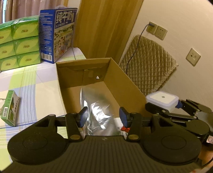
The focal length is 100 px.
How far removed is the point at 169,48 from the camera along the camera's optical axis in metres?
0.547

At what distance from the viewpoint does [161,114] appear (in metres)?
0.145

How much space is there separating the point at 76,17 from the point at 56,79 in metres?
0.385

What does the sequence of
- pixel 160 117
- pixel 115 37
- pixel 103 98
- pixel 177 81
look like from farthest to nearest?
pixel 115 37, pixel 177 81, pixel 103 98, pixel 160 117

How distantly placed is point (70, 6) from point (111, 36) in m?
0.409

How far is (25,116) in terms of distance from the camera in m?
0.244

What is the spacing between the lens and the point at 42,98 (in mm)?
313

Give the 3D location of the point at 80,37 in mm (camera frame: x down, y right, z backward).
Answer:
(-312, -157, -586)

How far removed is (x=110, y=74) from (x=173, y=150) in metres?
0.372

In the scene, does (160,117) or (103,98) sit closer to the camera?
(160,117)

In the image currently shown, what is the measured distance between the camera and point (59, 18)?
13.17 inches

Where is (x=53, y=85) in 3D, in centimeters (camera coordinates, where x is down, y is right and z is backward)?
(0.5, -20.9, -36.8)

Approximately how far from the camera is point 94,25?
1.879 ft

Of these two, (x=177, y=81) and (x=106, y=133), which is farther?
(x=177, y=81)

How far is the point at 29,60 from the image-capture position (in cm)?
38.0

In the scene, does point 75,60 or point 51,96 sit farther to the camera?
point 51,96

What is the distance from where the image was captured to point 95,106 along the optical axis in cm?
35.3

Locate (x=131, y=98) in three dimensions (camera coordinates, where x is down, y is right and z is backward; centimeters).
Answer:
(4.4, 8.9, -32.0)

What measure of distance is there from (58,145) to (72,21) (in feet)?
1.945

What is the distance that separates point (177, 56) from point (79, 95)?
25.31 inches

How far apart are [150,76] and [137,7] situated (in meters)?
0.576

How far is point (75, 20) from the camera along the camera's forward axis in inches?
19.11

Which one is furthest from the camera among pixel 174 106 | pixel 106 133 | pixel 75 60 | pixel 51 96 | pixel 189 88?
pixel 189 88
